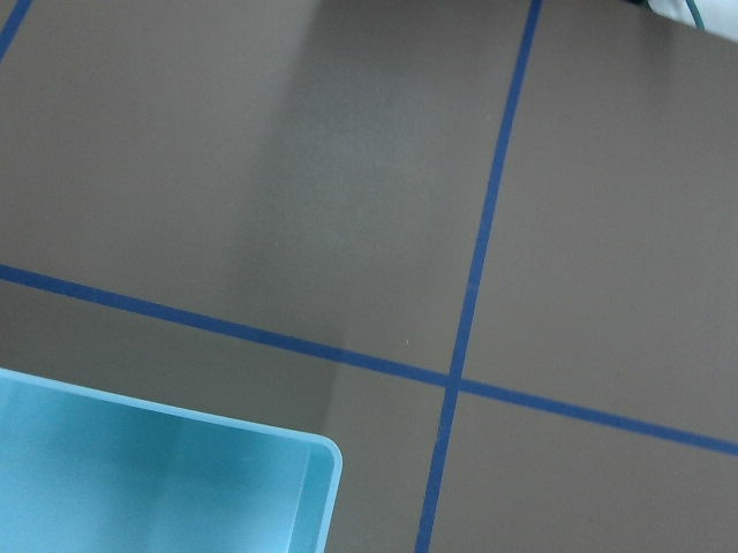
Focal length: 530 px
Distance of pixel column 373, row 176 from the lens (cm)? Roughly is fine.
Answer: 44 centimeters, roughly.
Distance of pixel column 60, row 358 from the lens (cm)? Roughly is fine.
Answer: 37 centimeters, roughly.
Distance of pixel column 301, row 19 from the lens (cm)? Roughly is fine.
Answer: 46 centimeters, roughly.
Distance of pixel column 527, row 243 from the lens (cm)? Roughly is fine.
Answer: 46 centimeters, roughly.
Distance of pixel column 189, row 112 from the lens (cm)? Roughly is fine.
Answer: 43 centimeters, roughly.
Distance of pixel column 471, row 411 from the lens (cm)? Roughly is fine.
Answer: 42 centimeters, roughly.
